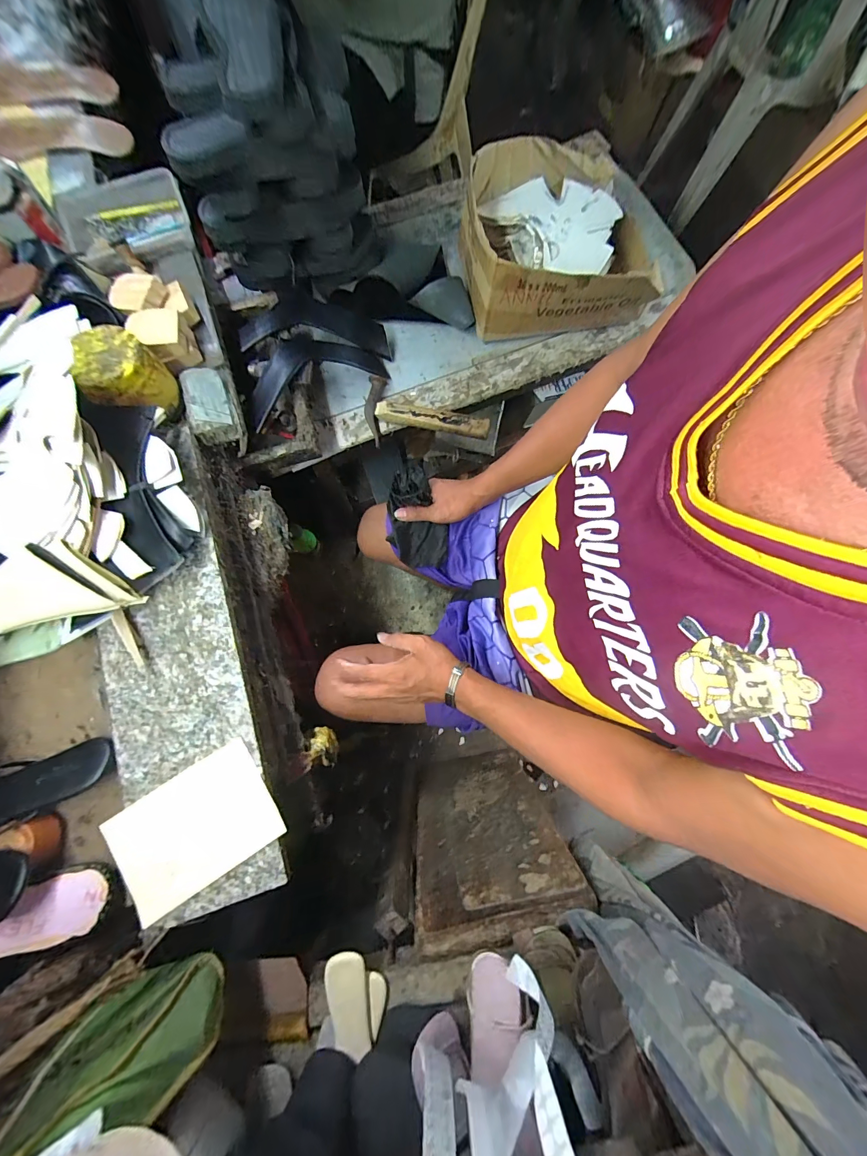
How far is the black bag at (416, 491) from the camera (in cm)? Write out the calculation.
Edge pixels: (413, 459), (418, 572)
Actual size ~ 18.7 cm
Size in pixels = sqrt((418 - 413)**2 + (572 - 459)**2) = 113 px
Focal length ~ 380 px
Depth = focal length * actual size / size in pixels = 380 * 18.7 / 113 = 62.9 cm
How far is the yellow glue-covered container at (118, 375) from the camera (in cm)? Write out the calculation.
Edge pixels: (72, 377), (175, 377)
Actual size ~ 13.3 cm
Size in pixels = 175 - 72 = 103 px
Depth = focal length * actual size / size in pixels = 380 * 13.3 / 103 = 49.1 cm
